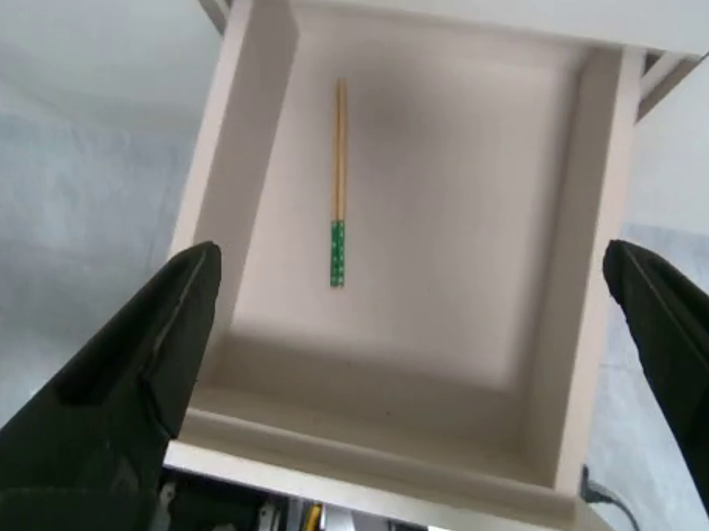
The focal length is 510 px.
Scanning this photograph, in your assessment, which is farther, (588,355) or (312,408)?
(312,408)

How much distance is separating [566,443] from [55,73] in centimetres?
71.1

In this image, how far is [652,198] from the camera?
652 mm

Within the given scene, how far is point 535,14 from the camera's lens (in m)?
0.354

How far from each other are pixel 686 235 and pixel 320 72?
27.10 inches

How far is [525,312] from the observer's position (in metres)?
0.515

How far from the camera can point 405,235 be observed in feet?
1.785

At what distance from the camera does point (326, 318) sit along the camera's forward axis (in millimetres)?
542

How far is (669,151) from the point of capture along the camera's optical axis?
514 mm

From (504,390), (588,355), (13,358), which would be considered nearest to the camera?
(588,355)

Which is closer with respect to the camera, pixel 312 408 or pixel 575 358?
pixel 575 358

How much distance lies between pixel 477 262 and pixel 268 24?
312mm

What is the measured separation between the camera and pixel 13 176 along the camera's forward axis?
3.380ft

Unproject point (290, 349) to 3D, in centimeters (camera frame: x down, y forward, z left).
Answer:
(8.8, 54.1, 6.6)

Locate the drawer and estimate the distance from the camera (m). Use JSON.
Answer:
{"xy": [217, 190], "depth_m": 0.455}

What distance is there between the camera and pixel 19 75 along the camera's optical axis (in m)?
0.684

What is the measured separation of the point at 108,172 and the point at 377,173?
674mm

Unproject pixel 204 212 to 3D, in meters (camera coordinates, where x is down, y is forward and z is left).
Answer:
(-0.045, 0.438, 0.126)
